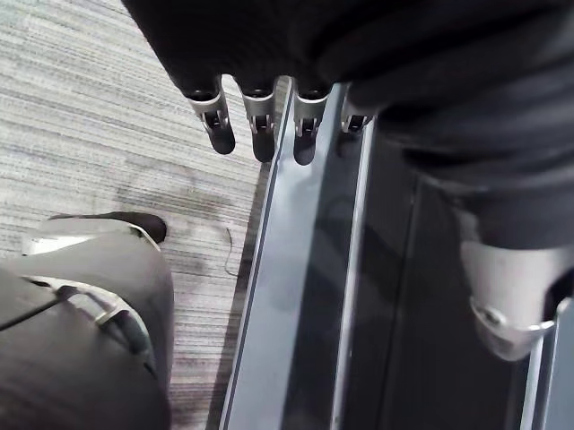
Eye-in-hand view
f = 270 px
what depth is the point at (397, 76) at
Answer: 60 millimetres
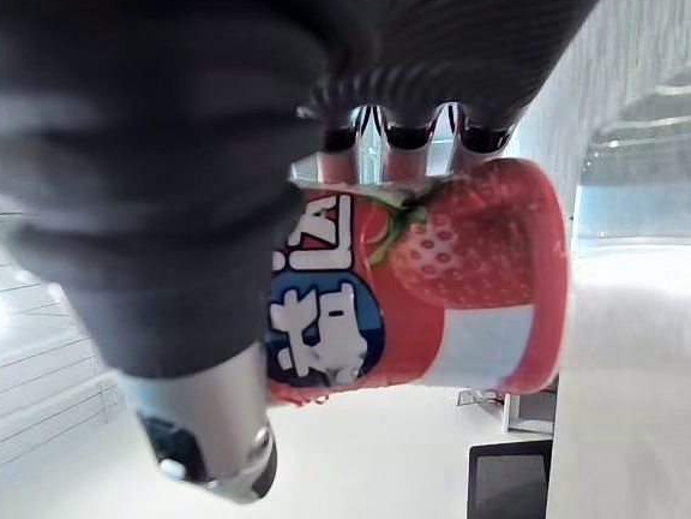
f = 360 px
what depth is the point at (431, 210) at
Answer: 89 millimetres
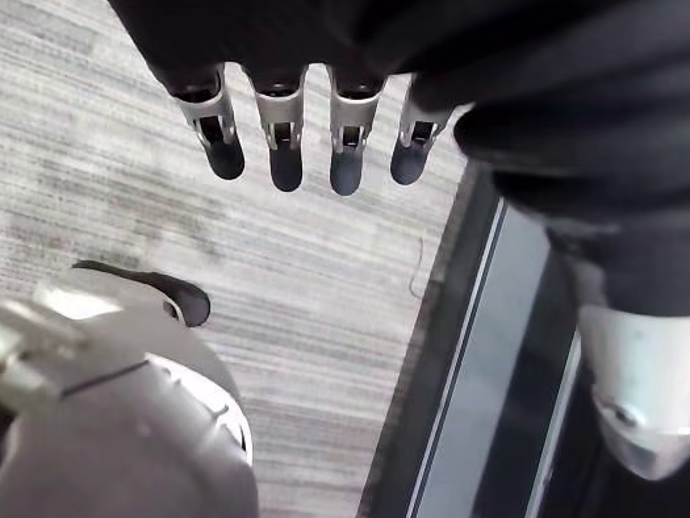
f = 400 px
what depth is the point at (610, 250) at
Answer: 73 millimetres
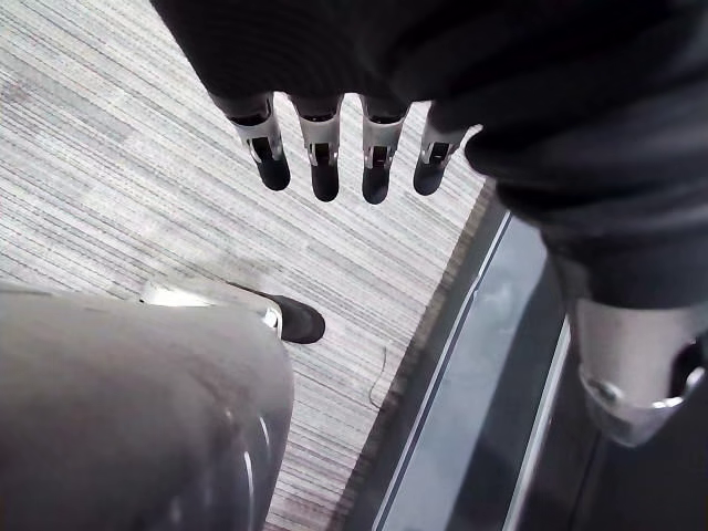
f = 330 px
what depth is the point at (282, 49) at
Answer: 69 millimetres
